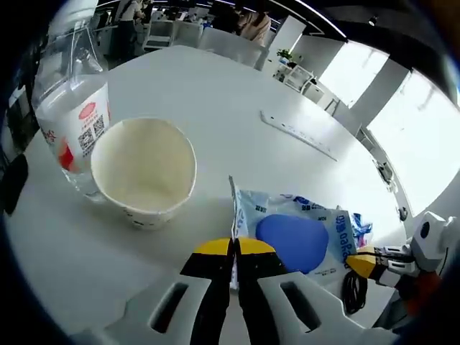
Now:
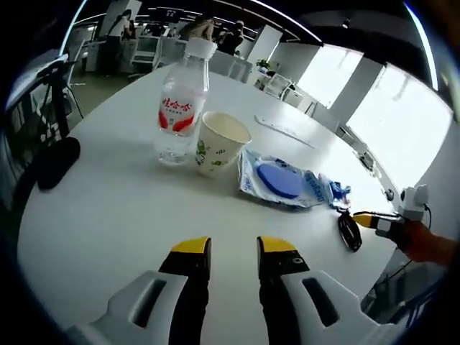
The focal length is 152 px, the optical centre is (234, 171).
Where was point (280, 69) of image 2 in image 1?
[302, 61]
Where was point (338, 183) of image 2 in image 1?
[358, 216]
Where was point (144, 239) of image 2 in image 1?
out of view
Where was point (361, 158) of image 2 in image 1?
[380, 168]
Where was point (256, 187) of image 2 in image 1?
hidden
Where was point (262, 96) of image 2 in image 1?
[277, 87]
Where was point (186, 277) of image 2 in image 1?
on the gripper
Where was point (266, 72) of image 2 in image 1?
[287, 63]
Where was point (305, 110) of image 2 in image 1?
[325, 107]
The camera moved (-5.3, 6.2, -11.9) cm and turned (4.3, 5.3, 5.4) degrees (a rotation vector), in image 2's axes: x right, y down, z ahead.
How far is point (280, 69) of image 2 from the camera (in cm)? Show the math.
Same point in image 1: (302, 61)
Lens distortion: too large to triangulate
Depth ~ 448.9 cm
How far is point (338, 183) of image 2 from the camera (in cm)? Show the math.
Same point in image 1: (358, 216)
Lens distortion: too large to triangulate
Depth ~ 40.9 cm
